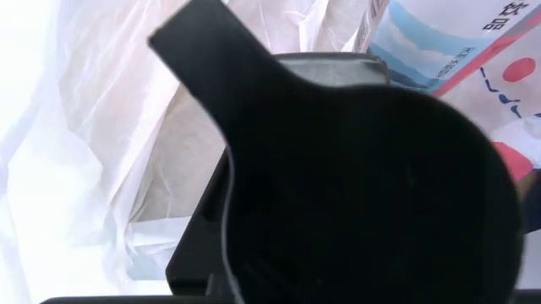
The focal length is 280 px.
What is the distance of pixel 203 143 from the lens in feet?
0.595

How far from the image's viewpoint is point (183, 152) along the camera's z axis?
0.612ft

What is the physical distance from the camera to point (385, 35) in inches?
4.46

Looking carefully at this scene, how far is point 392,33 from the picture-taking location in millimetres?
108

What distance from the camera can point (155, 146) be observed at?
192 millimetres

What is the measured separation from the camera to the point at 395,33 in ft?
0.352
